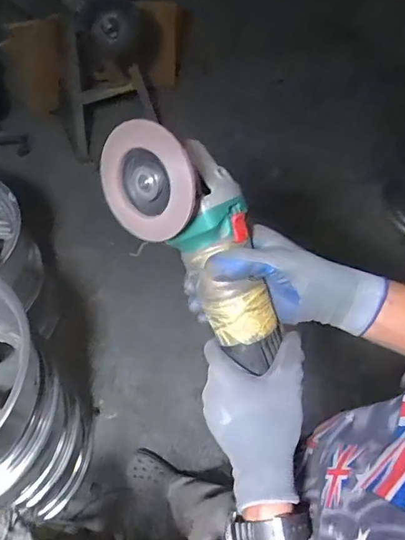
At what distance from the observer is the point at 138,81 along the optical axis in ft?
5.88

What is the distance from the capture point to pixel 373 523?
26.0 centimetres

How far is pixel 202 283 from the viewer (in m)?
0.42

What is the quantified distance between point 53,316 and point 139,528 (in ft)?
2.52

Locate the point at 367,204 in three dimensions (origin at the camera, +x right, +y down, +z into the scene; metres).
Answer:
(0.716, -0.281, 1.971)

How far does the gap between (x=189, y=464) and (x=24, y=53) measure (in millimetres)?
1568

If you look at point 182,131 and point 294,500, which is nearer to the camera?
point 294,500

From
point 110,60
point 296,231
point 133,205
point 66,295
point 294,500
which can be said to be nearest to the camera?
point 294,500

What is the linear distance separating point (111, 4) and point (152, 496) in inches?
54.45

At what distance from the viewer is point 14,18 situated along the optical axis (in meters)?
1.56

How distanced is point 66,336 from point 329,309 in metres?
1.30

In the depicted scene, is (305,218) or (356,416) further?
(305,218)

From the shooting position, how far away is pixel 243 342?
1.373 feet

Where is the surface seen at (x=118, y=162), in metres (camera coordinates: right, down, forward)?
(-0.072, -0.091, 0.383)

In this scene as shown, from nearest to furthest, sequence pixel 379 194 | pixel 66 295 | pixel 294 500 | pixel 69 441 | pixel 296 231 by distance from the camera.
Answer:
pixel 294 500 → pixel 69 441 → pixel 66 295 → pixel 379 194 → pixel 296 231

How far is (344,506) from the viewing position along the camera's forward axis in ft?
1.04

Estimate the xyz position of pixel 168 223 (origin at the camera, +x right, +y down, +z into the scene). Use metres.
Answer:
(-0.029, -0.039, 0.383)

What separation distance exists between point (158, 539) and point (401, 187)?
1.60m

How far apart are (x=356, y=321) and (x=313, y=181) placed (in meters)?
1.58

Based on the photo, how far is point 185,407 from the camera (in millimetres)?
1366

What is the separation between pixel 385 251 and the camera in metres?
2.14

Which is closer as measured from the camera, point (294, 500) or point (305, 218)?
point (294, 500)

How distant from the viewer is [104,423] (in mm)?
1297
